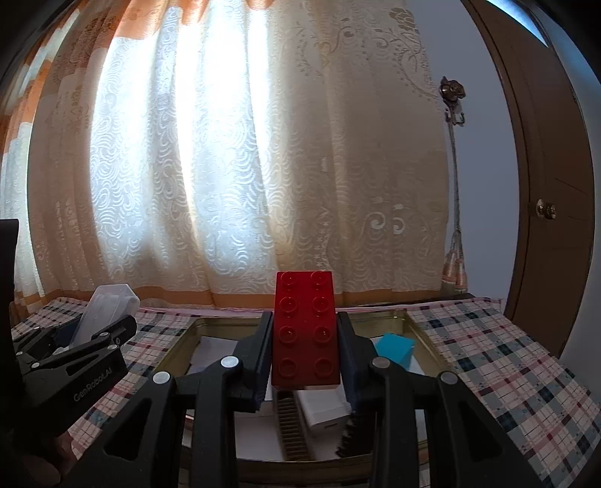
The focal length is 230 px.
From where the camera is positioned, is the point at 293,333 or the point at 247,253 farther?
the point at 247,253

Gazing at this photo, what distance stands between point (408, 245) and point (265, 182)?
26.8cm

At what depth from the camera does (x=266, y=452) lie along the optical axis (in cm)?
14.1

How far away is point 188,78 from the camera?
286 mm

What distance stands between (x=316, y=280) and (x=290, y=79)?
359mm

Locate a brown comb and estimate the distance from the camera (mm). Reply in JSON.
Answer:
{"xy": [289, 428], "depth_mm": 156}

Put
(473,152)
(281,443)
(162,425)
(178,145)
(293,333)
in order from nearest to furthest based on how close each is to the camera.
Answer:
(162,425), (293,333), (281,443), (178,145), (473,152)

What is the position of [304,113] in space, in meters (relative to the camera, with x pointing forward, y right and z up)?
(0.315, 0.001, 0.230)

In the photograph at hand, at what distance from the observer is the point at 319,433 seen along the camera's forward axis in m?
0.155

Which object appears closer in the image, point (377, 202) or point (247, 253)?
point (377, 202)

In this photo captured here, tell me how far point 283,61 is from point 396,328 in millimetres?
464

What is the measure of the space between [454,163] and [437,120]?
131mm

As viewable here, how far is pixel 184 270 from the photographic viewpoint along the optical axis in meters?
0.398

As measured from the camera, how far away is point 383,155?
12.80 inches

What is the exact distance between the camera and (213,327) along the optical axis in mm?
292

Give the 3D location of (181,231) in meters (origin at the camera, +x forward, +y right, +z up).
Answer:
(0.369, -0.217, 0.049)

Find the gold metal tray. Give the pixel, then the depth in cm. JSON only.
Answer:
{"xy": [421, 336], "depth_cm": 23.3}

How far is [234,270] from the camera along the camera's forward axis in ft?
1.293

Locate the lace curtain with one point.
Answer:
[225, 169]

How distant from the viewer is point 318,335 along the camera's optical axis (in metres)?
0.103

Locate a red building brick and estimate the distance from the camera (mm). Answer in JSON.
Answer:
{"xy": [305, 329], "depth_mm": 105}
